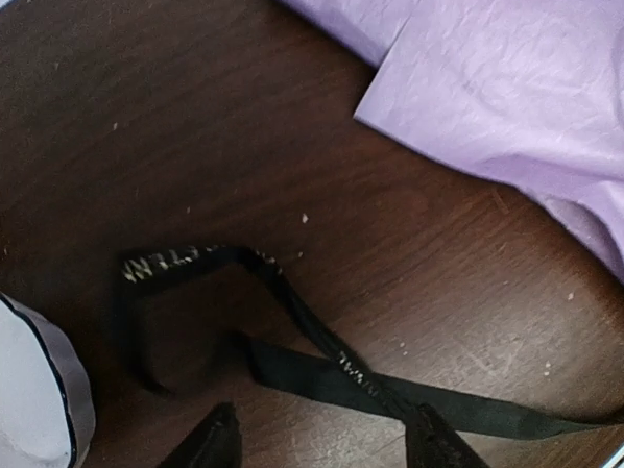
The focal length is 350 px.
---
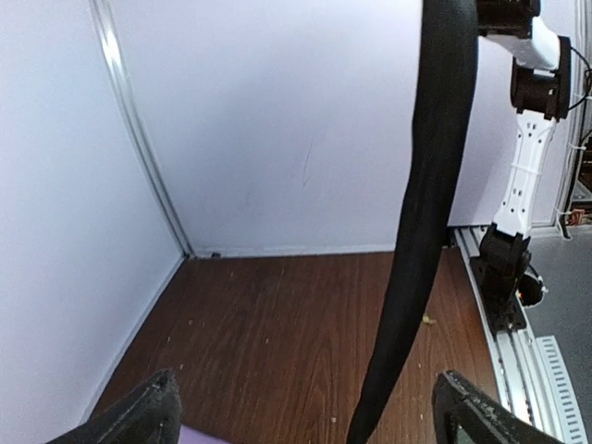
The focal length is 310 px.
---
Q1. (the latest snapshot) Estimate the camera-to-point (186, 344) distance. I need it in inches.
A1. The depth is 22.1 inches.

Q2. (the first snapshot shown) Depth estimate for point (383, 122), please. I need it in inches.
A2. That's 8.3 inches.

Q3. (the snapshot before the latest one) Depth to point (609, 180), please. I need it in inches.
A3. I'd estimate 6.6 inches.

